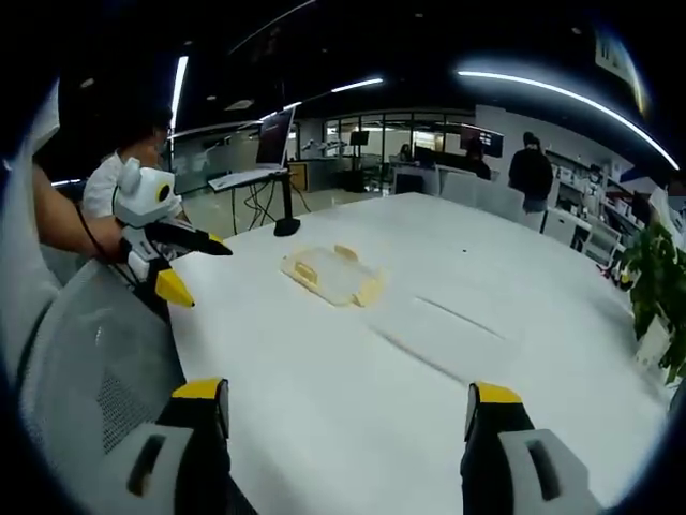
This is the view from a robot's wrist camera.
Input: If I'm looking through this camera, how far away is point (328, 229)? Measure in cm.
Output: 60.8cm
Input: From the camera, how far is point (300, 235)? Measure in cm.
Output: 56.8cm
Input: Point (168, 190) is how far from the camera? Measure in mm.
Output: 208mm
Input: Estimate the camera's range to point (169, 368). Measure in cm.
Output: 21.4cm
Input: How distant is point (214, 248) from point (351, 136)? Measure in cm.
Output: 487.8cm
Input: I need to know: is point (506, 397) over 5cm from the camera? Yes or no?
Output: yes
